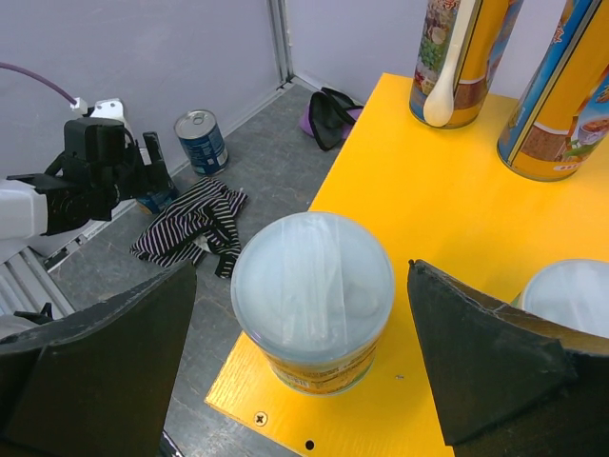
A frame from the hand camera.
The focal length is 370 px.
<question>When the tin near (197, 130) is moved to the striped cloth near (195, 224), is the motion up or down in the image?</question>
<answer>down</answer>
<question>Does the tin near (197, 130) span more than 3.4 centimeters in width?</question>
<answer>yes</answer>
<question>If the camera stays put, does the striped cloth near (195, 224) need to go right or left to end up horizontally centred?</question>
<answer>right</answer>
